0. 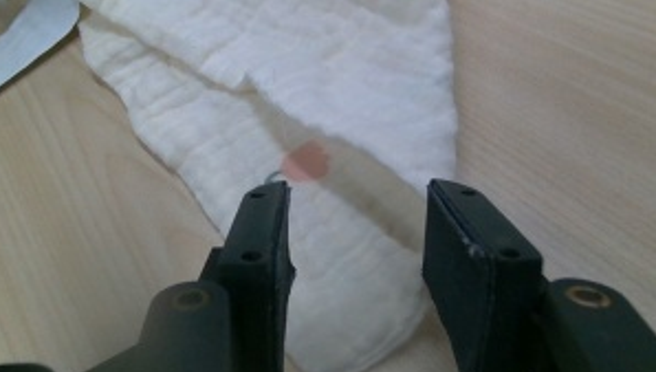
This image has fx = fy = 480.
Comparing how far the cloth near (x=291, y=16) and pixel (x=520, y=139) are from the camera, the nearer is pixel (x=520, y=139).
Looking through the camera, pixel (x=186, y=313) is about 6.3 centimetres away.
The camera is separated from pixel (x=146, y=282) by 13.8 centimetres.
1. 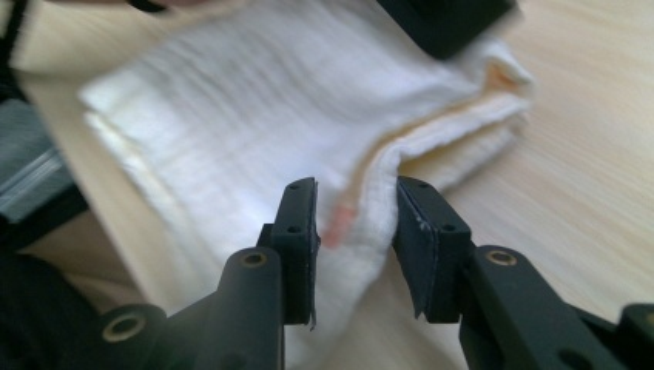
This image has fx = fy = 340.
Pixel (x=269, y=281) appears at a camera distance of 6.2 centimetres.
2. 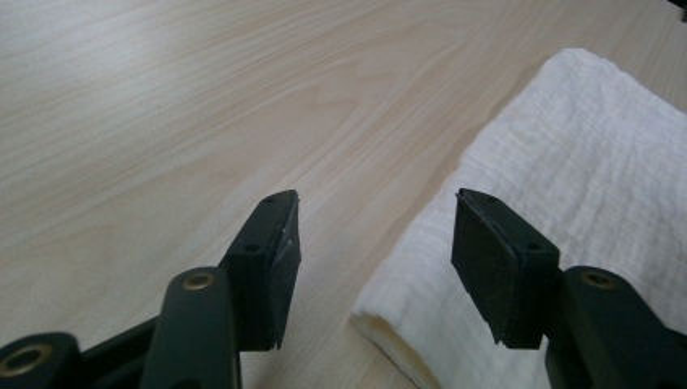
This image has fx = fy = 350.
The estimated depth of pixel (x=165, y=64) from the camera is 18.5 centimetres.
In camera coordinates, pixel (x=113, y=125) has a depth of 15.9 centimetres.
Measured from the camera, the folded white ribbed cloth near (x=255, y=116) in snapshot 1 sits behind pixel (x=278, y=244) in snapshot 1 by 7.8 centimetres.
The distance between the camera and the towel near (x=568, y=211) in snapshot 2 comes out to 19.0 centimetres.
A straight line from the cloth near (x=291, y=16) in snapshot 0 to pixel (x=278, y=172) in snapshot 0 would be 6.5 centimetres long.
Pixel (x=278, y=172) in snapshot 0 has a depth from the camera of 14.6 centimetres.
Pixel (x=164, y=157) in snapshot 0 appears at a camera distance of 16.1 centimetres.
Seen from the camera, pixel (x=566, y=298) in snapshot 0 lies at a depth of 6.6 centimetres.
